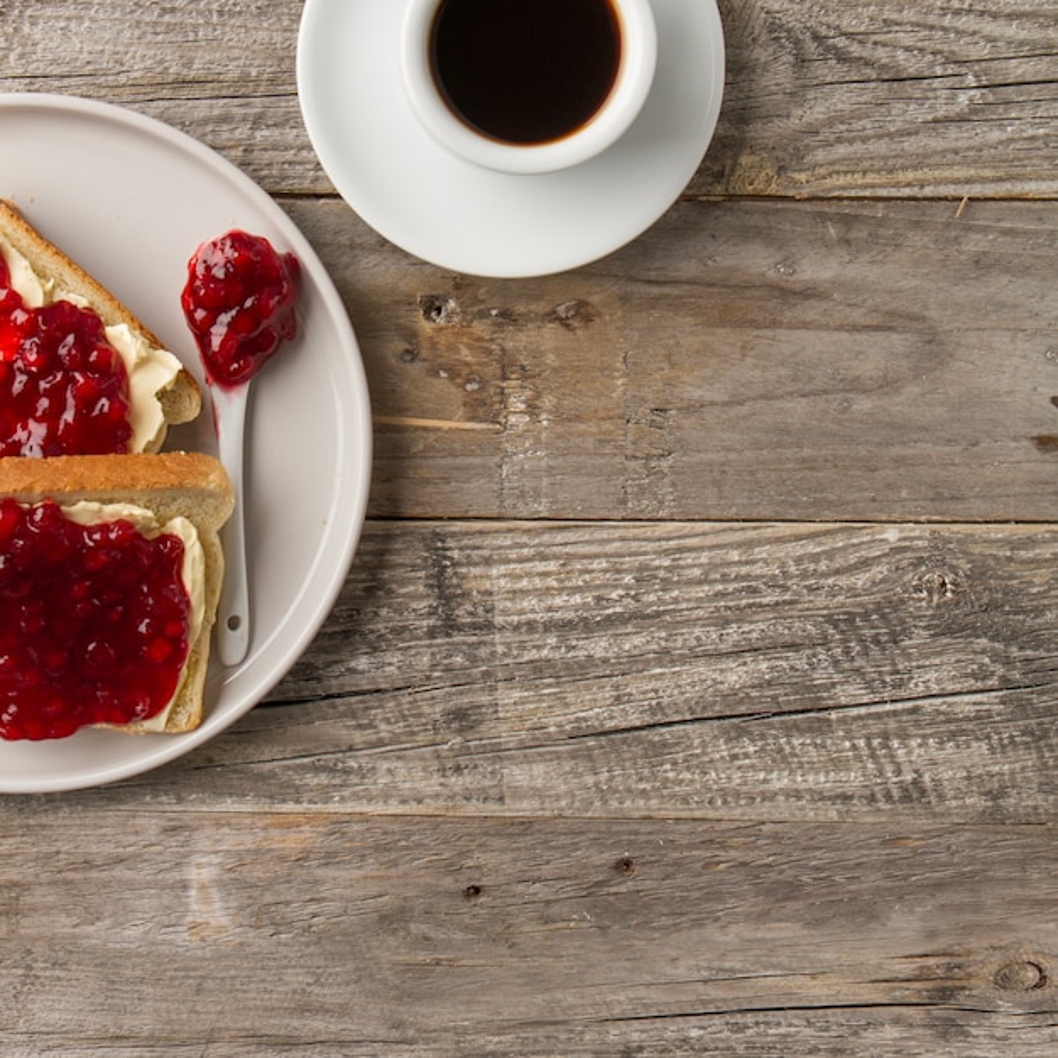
The white ceramic spoon sits 0.82 metres from the camera.
The spot at (264, 158) sits 0.84 metres from the camera.
The distance between the lens and the spot at (830, 262) is 0.84 metres.
The range from the camera to the spot at (504, 749) is 0.86 metres.
